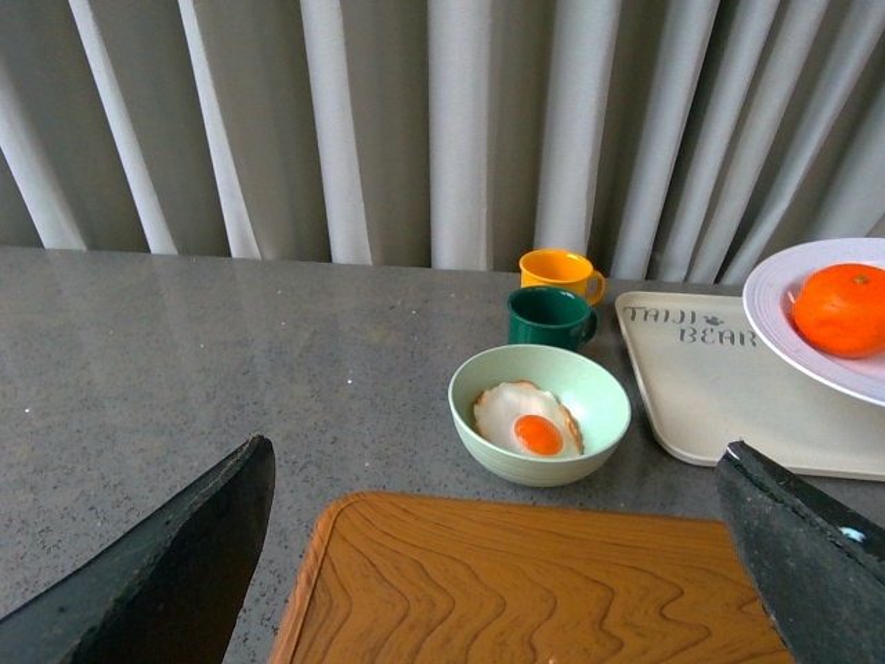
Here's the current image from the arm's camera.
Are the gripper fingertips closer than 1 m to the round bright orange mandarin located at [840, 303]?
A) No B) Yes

B

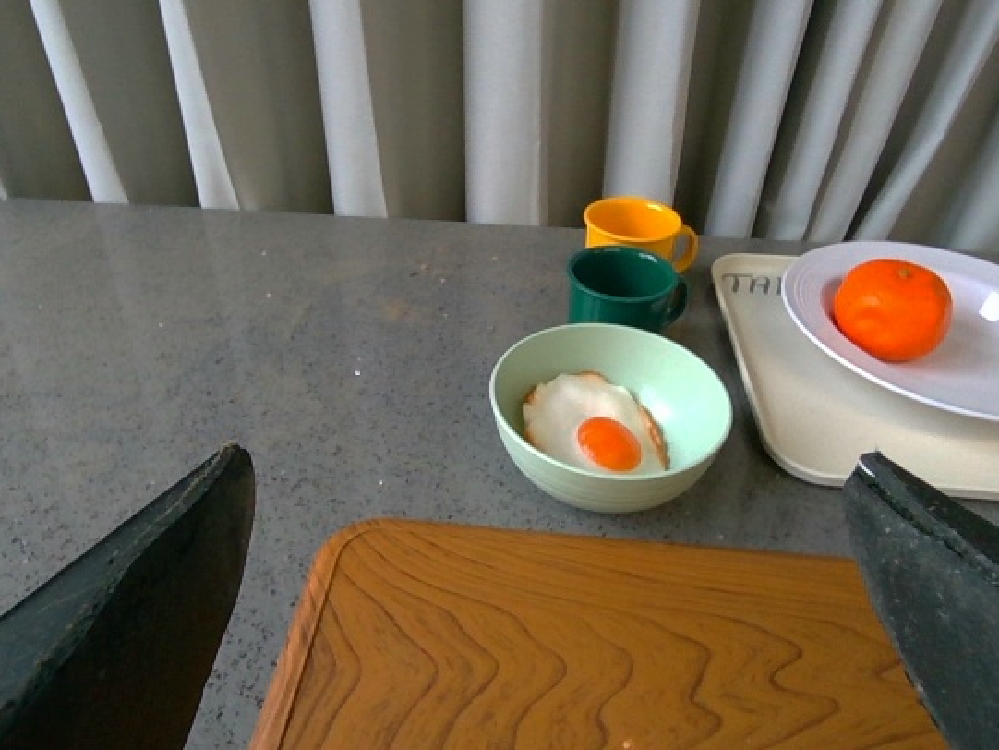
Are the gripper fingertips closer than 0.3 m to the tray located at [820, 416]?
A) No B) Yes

A

